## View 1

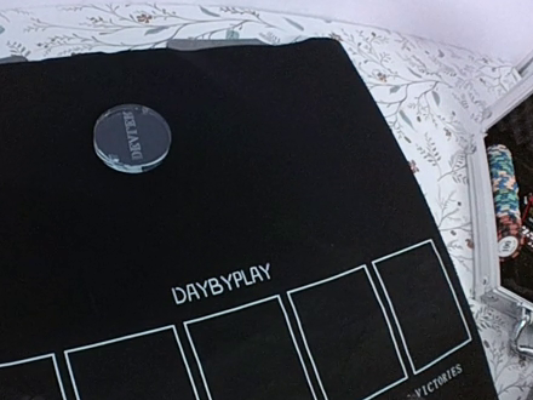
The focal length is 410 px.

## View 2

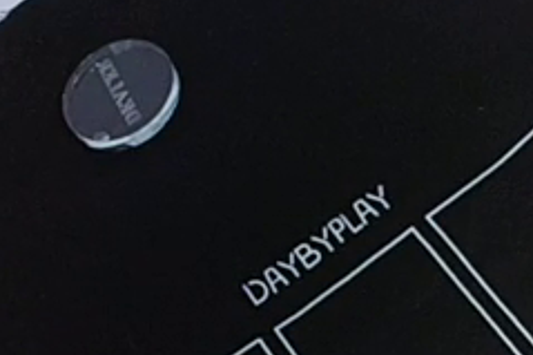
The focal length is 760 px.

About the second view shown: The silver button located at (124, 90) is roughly 6.1 cm across.
